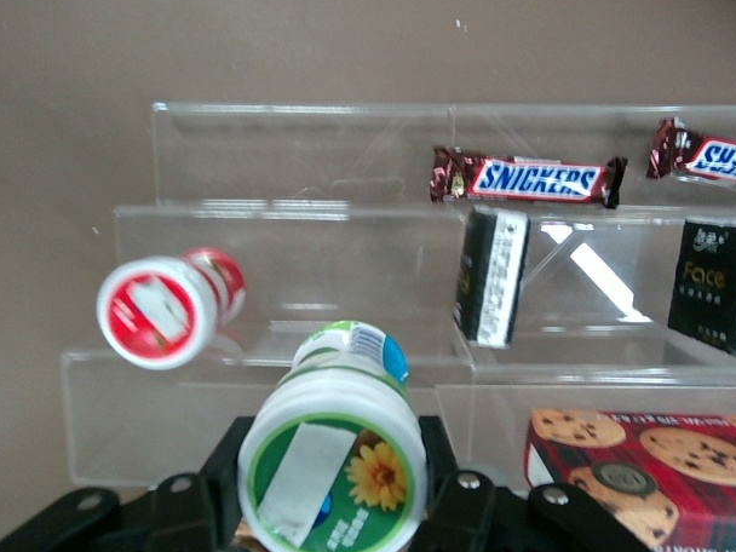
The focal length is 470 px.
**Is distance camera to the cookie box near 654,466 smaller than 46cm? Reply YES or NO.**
YES

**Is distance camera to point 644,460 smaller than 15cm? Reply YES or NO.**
NO

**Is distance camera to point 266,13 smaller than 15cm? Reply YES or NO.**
NO

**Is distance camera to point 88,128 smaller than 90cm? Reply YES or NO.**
YES

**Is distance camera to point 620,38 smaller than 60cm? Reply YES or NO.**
YES

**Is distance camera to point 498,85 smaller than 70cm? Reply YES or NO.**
YES

